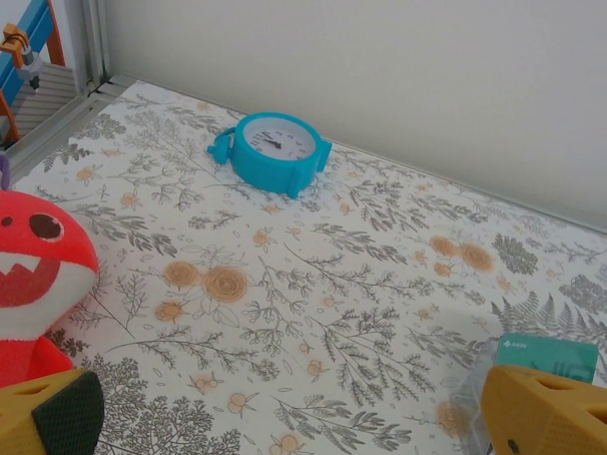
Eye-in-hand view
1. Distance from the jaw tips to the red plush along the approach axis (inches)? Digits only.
5.7
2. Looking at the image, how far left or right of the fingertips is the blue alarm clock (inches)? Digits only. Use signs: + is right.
-0.5
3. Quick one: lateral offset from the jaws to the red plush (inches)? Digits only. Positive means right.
-6.3
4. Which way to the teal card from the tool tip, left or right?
right
